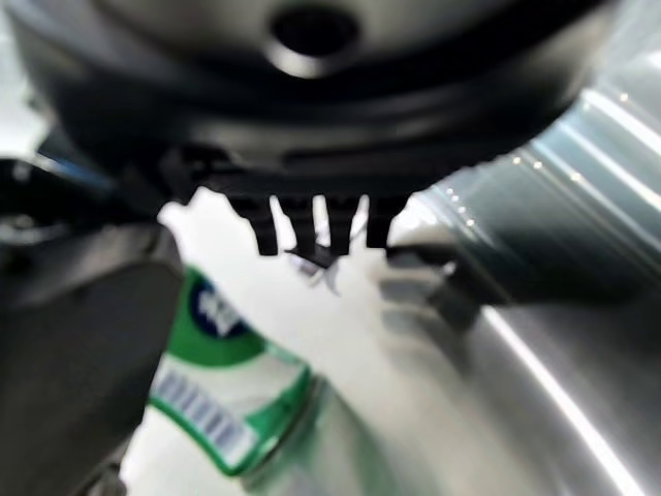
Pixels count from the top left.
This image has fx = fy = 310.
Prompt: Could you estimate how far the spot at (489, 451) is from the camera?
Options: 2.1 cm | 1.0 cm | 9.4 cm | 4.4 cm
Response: 9.4 cm

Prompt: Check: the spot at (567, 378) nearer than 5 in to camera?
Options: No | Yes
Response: Yes

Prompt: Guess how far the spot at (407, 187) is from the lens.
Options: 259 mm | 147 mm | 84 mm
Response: 84 mm

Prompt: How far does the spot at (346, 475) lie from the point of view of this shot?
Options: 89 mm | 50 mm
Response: 89 mm

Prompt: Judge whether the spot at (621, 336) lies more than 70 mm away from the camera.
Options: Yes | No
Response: Yes

